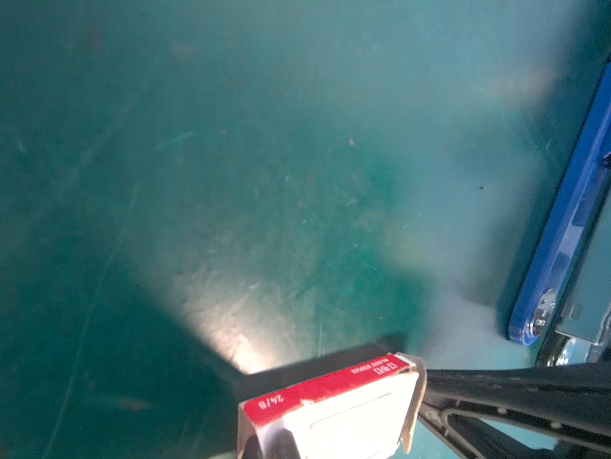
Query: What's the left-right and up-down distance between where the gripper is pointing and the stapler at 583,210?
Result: 164 mm right, 36 mm up
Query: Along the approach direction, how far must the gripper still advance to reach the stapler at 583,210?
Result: about 91 mm
